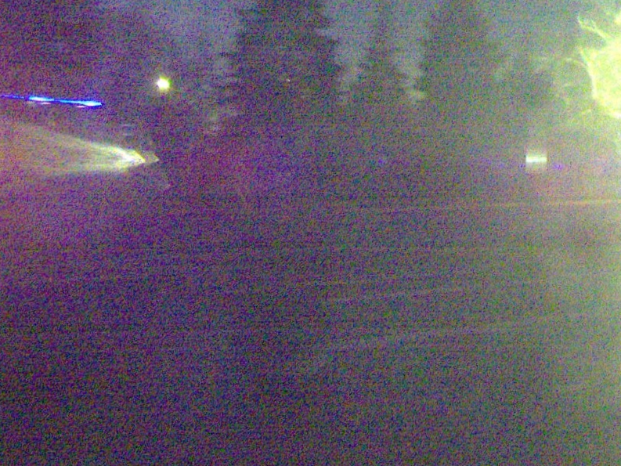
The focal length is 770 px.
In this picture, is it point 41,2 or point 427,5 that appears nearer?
point 41,2

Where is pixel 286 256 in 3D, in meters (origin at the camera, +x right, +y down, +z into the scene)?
(-0.31, 0.30, 11.10)

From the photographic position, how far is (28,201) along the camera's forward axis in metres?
21.4

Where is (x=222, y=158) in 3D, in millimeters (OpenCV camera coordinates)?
(-2667, -2237, 24689)

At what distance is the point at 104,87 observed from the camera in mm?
23479

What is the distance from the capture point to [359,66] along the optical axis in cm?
3750

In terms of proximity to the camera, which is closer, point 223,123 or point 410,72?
point 223,123

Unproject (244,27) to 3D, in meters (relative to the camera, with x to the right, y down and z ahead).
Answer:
(-2.73, -8.38, 32.85)

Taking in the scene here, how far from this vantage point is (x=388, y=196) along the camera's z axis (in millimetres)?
22561

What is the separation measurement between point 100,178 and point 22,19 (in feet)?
15.2

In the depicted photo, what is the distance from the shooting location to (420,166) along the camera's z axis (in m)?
26.9

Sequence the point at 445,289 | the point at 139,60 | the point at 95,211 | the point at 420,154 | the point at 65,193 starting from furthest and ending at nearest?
the point at 420,154, the point at 139,60, the point at 65,193, the point at 95,211, the point at 445,289

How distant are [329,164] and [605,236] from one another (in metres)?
16.6

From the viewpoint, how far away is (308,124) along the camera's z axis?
1034 inches

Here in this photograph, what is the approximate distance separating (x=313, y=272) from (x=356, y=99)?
2819 cm

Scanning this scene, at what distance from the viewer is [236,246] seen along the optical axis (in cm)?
1213

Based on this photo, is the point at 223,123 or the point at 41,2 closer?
the point at 41,2

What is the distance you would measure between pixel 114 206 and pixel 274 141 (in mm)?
8480

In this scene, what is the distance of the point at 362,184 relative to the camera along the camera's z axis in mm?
26937

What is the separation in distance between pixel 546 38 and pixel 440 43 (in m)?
26.7

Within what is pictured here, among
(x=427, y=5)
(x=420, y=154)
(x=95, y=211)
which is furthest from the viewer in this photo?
(x=427, y=5)

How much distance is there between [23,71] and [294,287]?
19021mm

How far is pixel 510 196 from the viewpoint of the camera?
46.3 ft
